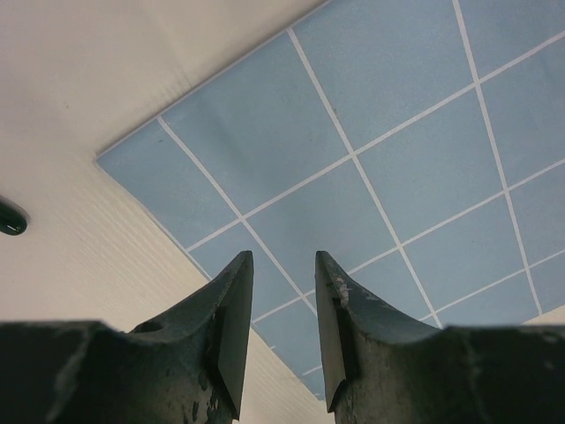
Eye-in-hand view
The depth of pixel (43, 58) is seventeen centimetres.
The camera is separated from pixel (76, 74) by eighteen centimetres.
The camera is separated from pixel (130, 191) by twenty-one centimetres.
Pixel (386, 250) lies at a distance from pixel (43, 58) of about twenty-four centimetres.
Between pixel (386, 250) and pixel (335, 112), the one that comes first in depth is pixel (335, 112).
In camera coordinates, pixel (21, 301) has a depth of twenty-four centimetres.
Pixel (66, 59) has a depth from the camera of seventeen centimetres.
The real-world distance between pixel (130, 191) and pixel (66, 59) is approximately eight centimetres.
